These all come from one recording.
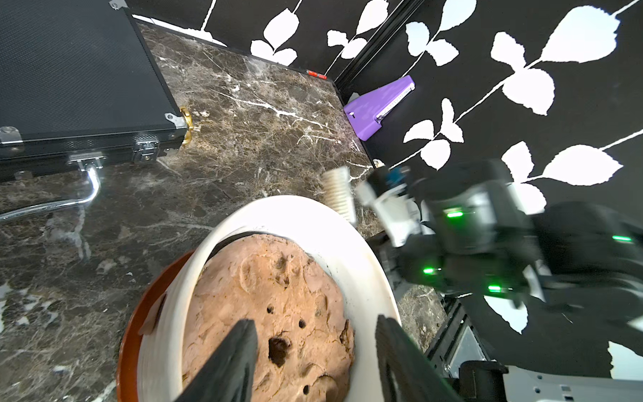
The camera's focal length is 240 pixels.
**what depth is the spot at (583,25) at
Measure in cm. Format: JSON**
{"value_cm": 44.8}

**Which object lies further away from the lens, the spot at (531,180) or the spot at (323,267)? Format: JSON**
{"value": "spot at (531,180)"}

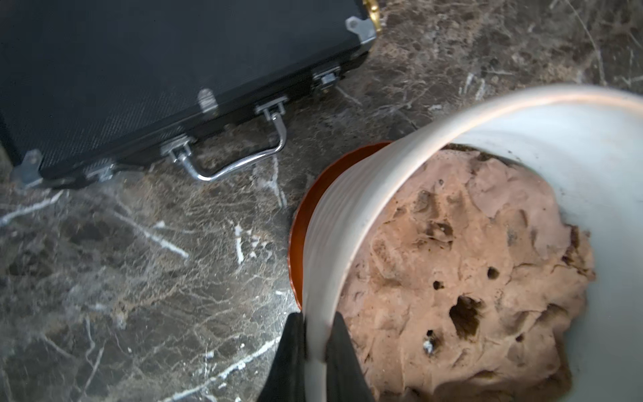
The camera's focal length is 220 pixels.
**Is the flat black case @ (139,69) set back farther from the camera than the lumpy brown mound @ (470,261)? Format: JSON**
{"value": true}

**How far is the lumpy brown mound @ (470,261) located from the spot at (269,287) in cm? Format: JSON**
{"value_cm": 19.4}

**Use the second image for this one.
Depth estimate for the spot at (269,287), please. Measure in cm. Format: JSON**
{"value_cm": 24.8}

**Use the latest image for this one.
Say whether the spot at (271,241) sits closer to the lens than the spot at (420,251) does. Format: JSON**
{"value": false}

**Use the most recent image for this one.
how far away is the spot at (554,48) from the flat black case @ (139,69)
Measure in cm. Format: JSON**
{"value_cm": 43.9}

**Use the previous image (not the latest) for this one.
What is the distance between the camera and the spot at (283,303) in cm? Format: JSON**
{"value_cm": 22.0}

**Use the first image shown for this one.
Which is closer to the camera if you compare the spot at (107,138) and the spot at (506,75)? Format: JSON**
{"value": "spot at (107,138)"}

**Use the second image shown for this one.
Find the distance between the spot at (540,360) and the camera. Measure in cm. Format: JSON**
{"value_cm": 13.0}

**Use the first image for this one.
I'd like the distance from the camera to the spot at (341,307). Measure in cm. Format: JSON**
{"value_cm": 26.3}

